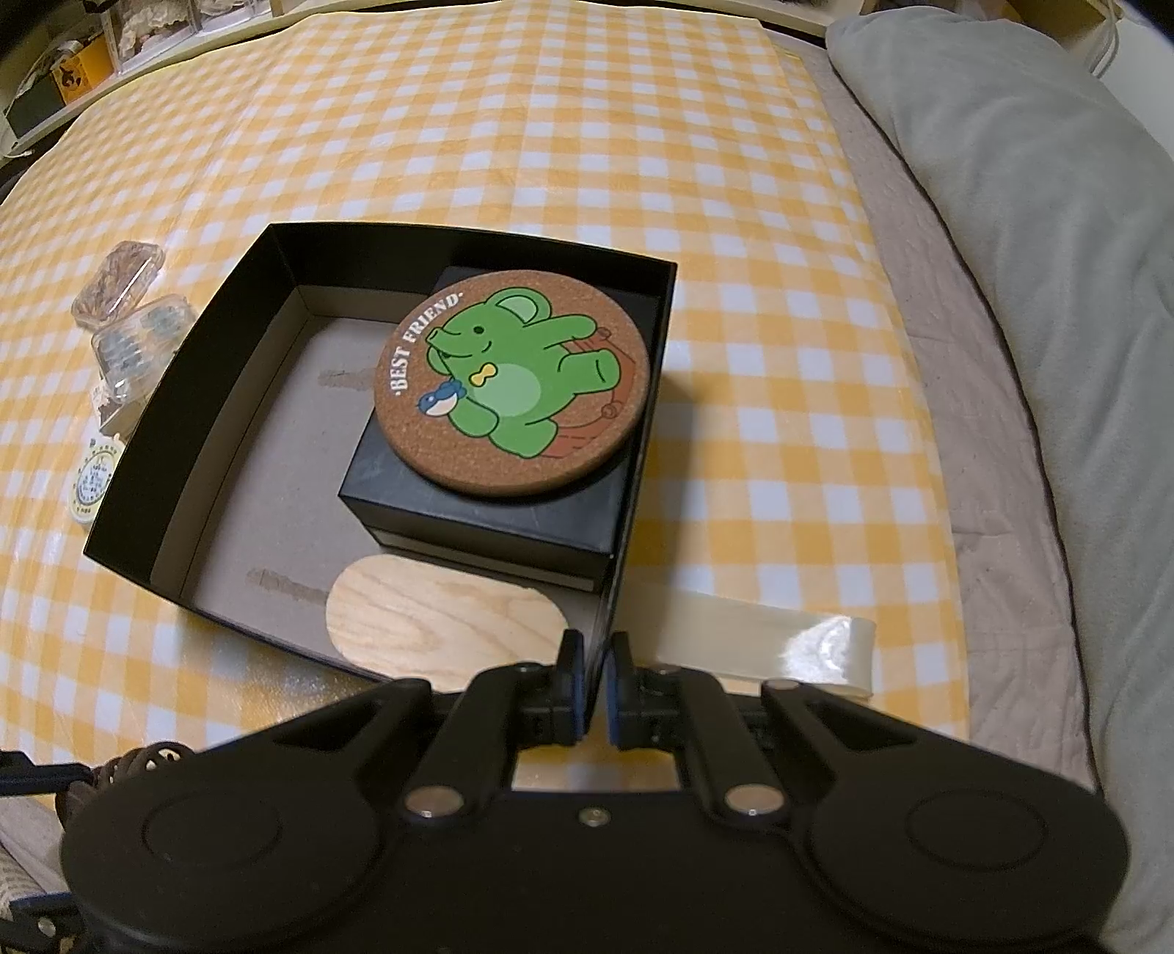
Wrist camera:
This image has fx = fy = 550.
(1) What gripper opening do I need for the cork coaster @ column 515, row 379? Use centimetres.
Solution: 9.6
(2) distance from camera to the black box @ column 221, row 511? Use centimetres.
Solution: 21.4
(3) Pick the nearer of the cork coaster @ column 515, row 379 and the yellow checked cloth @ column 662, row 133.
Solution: cork coaster
